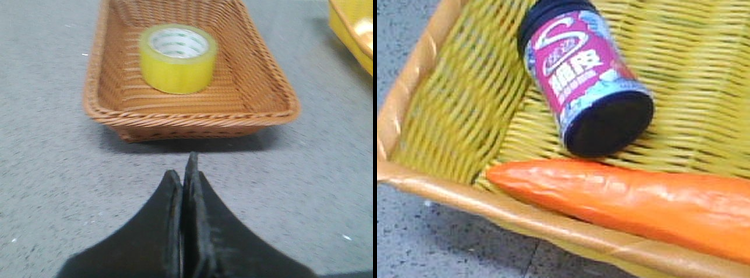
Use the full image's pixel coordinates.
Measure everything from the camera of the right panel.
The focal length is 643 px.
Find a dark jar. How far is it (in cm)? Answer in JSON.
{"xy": [585, 69], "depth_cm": 31.0}
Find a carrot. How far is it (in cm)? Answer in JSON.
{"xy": [648, 209], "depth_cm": 28.4}
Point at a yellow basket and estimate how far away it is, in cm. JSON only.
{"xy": [441, 25], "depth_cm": 31.7}
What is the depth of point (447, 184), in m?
0.253
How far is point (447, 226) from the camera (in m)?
0.326
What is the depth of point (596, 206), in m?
0.292
